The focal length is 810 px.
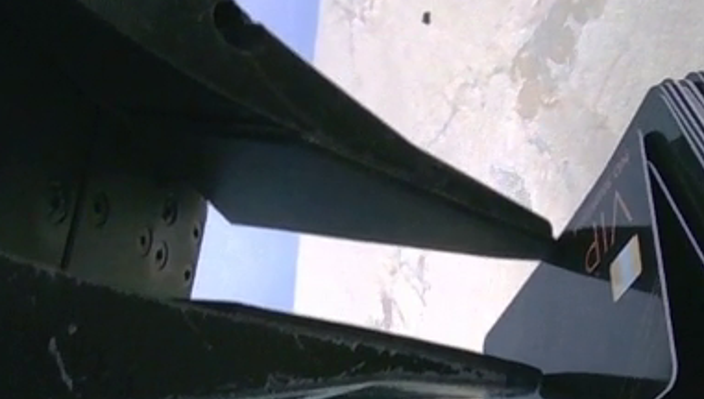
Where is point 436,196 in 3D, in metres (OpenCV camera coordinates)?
(0.017, -0.001, 0.155)

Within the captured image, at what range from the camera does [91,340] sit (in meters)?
0.114

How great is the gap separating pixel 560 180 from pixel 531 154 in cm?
2.0

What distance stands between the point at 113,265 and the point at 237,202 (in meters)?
0.030

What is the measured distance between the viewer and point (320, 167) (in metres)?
0.149

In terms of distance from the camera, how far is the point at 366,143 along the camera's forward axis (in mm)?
148

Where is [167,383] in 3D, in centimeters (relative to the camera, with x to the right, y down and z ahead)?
(-2.6, 2.7, 12.1)

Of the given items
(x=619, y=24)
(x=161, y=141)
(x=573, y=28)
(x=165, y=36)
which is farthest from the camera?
(x=573, y=28)

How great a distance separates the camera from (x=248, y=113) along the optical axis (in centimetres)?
13.9

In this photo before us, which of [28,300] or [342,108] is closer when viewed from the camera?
[28,300]

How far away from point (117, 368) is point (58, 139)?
0.043 metres

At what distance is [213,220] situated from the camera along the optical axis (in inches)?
23.31

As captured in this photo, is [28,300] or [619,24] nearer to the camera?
[28,300]

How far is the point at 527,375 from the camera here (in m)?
0.159

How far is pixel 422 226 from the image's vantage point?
0.552ft

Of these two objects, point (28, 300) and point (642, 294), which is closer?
point (28, 300)

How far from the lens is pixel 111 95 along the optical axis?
0.145 meters

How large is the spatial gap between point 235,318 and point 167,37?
4.3 cm

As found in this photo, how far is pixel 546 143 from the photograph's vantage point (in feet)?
0.788

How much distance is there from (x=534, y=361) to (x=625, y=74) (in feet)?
0.262

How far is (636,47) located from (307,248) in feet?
1.192

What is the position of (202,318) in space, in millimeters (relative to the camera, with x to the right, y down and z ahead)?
(-22, 18, 127)

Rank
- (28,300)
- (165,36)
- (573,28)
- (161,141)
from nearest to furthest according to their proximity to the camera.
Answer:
(28,300) → (165,36) → (161,141) → (573,28)
